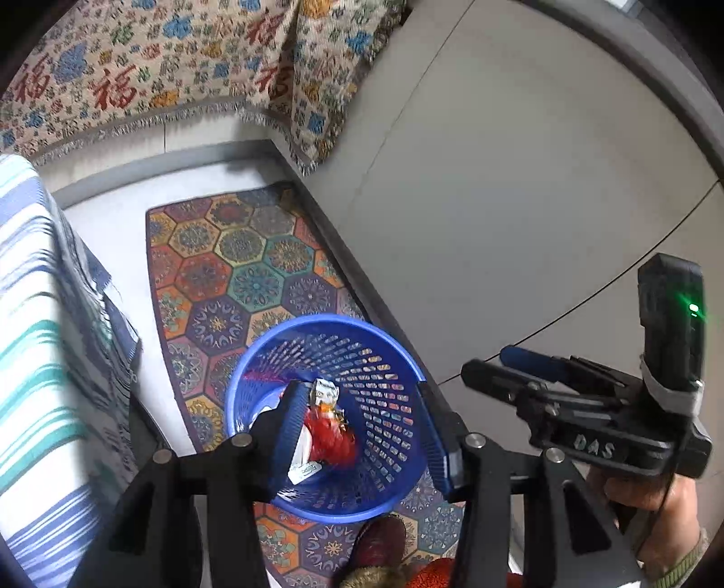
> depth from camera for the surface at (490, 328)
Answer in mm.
408
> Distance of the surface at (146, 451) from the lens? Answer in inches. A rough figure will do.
13
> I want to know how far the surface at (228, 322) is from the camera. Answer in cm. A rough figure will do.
54
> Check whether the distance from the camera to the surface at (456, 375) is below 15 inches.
nope
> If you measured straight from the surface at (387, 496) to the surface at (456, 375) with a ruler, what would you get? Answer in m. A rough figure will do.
0.29
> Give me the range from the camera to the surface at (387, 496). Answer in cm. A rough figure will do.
27
